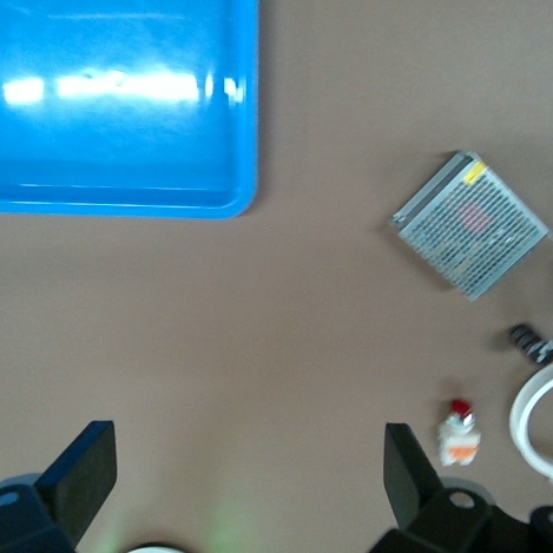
* **TCP to the capacitor seen at [540, 349] along tool axis (mm):** 309
* **sensor-to-blue tray seen at [66, 99] distance (mm):** 454
* **the blue tray seen at [66, 99] side relative to gripper (left/right):** left
* **the capacitor seen at [540, 349] horizontal side vs hand:** right
